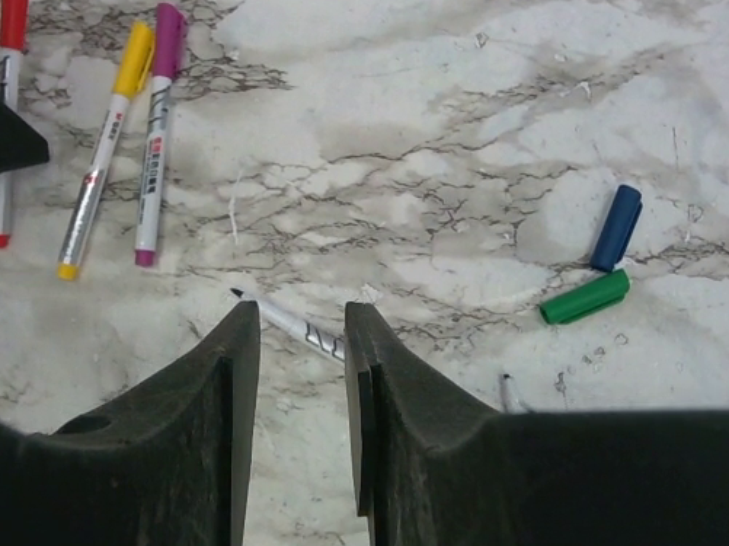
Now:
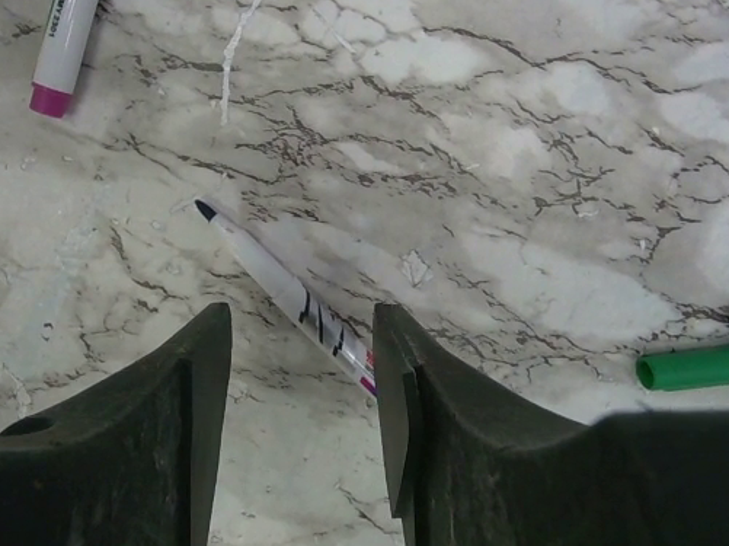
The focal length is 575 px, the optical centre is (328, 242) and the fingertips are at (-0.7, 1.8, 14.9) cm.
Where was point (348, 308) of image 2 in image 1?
[337, 329]
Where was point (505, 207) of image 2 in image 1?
[411, 240]
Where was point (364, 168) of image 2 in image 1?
[321, 244]
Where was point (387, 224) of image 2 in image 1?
[344, 272]
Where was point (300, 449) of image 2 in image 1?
[336, 438]
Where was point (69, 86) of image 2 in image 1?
[152, 246]
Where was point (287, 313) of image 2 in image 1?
[301, 342]
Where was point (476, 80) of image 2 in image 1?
[367, 178]
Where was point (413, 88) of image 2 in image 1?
[334, 193]
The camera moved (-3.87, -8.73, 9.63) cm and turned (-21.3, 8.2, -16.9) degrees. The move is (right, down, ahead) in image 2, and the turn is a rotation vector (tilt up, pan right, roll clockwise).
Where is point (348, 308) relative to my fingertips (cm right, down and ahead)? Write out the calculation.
In image 1: (337, 329)
Lens distortion: small
Without the rotation = (337, 329) rotated by (21.3, -8.2, 16.9) degrees = (260, 101)
Parallax in y = 101 - 308 = -207 px
Pixels from centre = 101 - 242 = -141 px
Depth = (focal length * move down - pixels from centre * move ahead) / parallax = (575 * (-8.73) - (-141) * 9.63) / (-207) = (-5019.75 - (-1357.83)) / (-207) = -3661.92 / (-207) = 17.7 cm
Right of the camera = (x - centre x) * depth / focal length = (348 - 328) * 17.7 / 575 = 0.6 cm
Down from the camera = (y - centre y) * depth / focal length = (308 - 242) * 17.7 / 575 = 2.0 cm
Offset = (right, down, depth) - fingertips = (0.6, 2.0, 17.7) - (-0.7, 1.8, 14.9) = (1.3, 0.2, 2.8) cm
Would closing now pinch that exact spot? no
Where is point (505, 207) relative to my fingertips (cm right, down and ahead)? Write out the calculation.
In image 1: (411, 240)
Lens distortion: small
Without the rotation = (411, 240) rotated by (21.3, -8.2, 16.9) degrees = (361, 34)
Parallax in y = 34 - 207 = -173 px
Pixels from centre = 34 - 242 = -208 px
Depth = (focal length * move down - pixels from centre * move ahead) / parallax = (575 * (-8.73) - (-208) * 9.63) / (-173) = (-5019.75 - (-2003.04)) / (-173) = -3016.71 / (-173) = 17.4 cm
Right of the camera = (x - centre x) * depth / focal length = (505 - 328) * 17.4 / 575 = 5.4 cm
Down from the camera = (y - centre y) * depth / focal length = (207 - 242) * 17.4 / 575 = -1.1 cm
Offset = (right, down, depth) - fingertips = (5.4, -1.1, 17.4) - (-0.7, 1.8, 14.9) = (6.1, -2.9, 2.5) cm
Would closing now pinch that exact spot? no
